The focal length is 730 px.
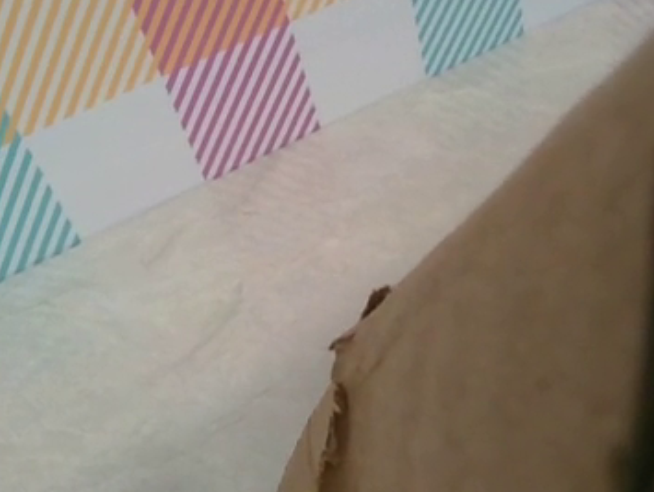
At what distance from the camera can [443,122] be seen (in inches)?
18.42

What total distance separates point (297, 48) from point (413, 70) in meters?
0.092

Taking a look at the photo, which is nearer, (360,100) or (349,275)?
(349,275)

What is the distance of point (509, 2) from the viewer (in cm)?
52.5

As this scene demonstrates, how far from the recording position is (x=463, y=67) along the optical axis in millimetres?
523

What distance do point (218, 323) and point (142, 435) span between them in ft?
0.234

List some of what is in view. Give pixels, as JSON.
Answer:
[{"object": "upright cardboard wall", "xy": [540, 437]}]

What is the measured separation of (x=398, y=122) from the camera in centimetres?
48.2

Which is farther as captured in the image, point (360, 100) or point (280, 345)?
point (360, 100)

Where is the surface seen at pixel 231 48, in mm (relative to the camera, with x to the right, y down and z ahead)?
(-58, -121, 449)

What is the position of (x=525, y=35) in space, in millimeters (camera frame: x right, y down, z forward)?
(148, -156, 540)

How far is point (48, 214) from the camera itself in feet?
1.456

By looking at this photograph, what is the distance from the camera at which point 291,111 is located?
486 millimetres

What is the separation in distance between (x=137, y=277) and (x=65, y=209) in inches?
2.86

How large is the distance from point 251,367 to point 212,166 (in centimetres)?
18.3

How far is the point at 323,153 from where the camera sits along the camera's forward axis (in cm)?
47.5

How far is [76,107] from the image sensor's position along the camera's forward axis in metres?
0.424

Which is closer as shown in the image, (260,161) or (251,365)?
(251,365)
